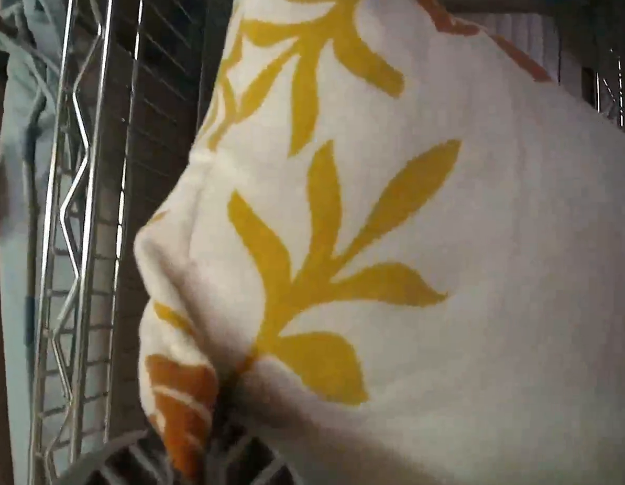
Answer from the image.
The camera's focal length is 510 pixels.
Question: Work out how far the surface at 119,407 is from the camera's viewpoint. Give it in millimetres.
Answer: roughly 289 millimetres

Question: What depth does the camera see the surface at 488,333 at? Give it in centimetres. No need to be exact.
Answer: roughly 11 centimetres

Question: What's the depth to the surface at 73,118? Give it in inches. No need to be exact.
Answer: roughly 9 inches

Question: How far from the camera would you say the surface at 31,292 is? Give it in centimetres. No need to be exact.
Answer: roughly 28 centimetres

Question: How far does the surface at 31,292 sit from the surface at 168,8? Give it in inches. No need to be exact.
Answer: roughly 8 inches

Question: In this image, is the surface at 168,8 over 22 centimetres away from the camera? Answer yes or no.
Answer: yes

